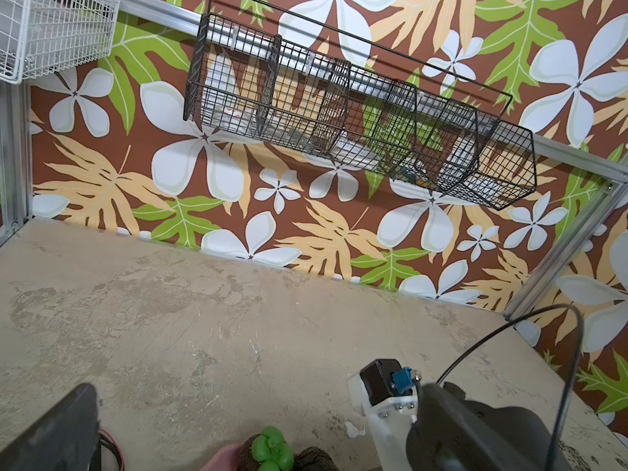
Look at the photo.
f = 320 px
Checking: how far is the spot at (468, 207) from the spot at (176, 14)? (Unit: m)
0.696
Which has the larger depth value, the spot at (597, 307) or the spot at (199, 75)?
spot at (597, 307)
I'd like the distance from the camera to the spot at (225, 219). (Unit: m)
0.672
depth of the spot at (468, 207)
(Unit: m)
0.800
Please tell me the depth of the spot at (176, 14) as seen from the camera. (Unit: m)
0.456
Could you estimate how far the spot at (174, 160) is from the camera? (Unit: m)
0.586
